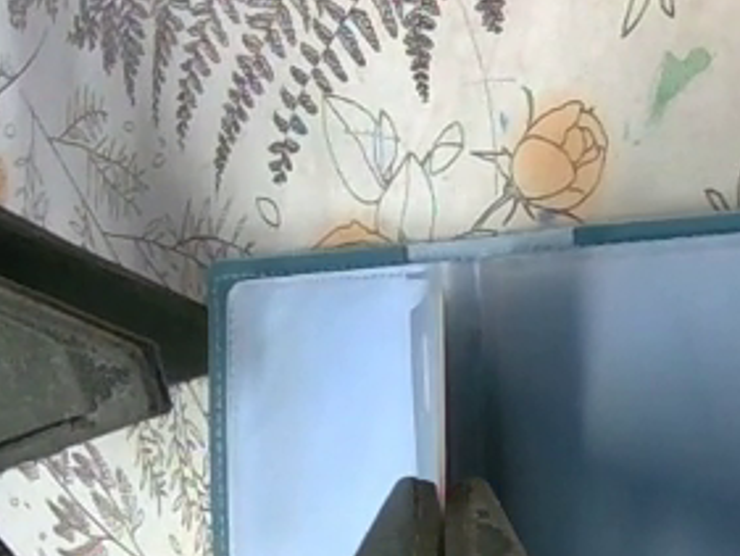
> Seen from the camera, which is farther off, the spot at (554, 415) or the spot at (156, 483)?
The spot at (156, 483) is further away.
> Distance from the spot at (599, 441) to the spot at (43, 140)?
I'd say 206mm.
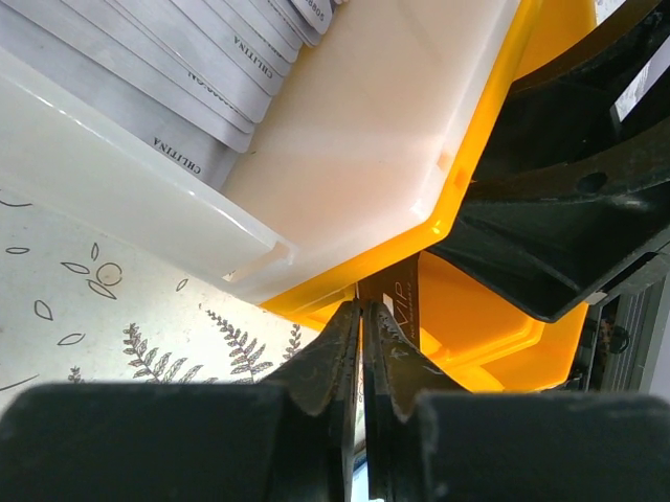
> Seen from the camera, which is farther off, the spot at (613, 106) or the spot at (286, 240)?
The spot at (613, 106) is further away.
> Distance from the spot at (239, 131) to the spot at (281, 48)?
I'd say 36mm.
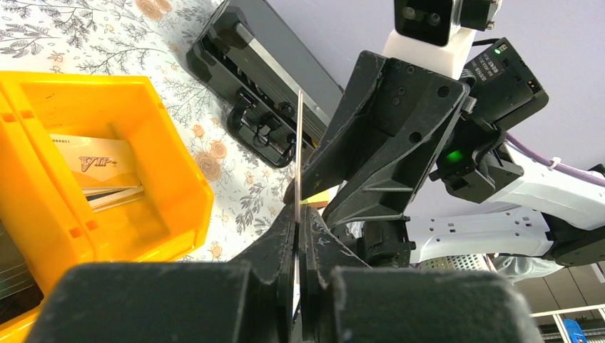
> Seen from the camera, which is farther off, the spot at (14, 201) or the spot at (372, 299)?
The spot at (14, 201) is further away.
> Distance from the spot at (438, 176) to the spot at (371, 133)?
I'd say 127mm.
